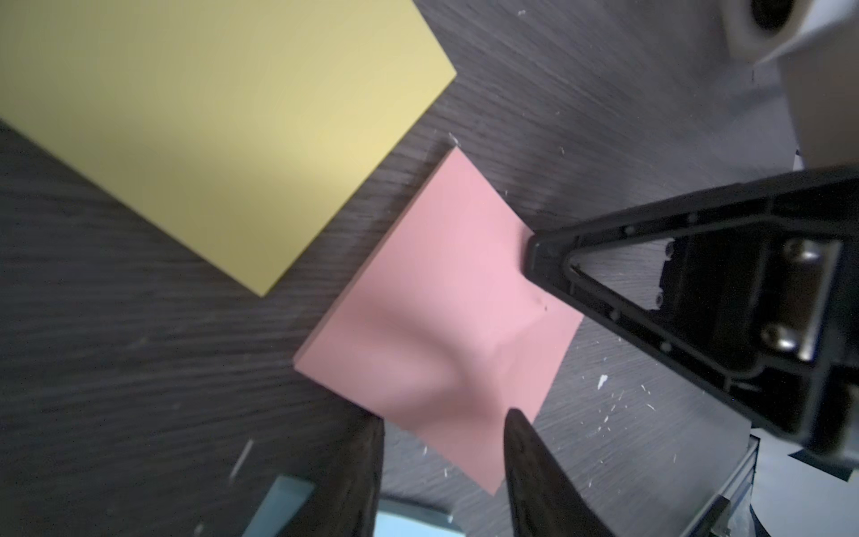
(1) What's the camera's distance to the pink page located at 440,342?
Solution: 9.5 cm.
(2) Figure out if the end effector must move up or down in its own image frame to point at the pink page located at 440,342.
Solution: Up.
